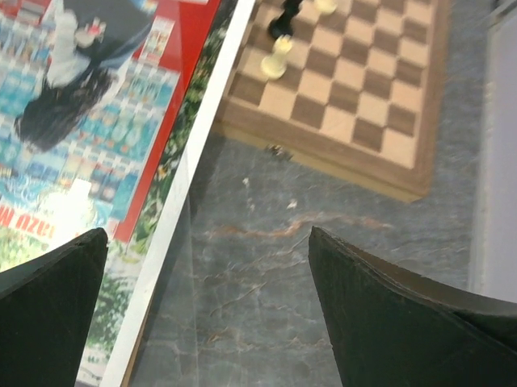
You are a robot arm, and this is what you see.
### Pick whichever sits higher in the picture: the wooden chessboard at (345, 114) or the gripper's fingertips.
The wooden chessboard at (345, 114).

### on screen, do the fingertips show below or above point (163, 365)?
Above.

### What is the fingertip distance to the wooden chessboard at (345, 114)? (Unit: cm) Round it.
24 centimeters.

